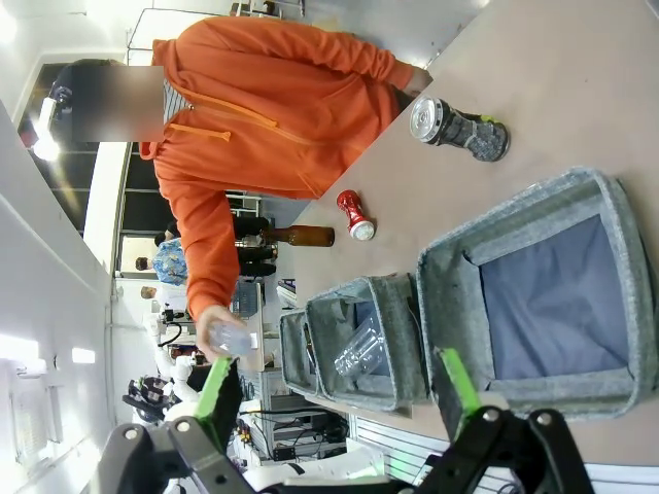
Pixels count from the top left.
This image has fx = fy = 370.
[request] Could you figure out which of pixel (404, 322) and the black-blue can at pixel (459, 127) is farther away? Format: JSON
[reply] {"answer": "pixel (404, 322)"}
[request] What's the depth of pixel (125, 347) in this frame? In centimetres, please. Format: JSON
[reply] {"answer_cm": 499.8}
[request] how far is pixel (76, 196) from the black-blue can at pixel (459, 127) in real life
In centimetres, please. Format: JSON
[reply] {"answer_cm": 620.7}
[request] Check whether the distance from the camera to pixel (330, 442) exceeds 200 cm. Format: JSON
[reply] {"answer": true}
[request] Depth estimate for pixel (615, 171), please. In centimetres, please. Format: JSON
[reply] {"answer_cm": 29.8}
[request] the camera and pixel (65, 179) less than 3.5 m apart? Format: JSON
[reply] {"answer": false}
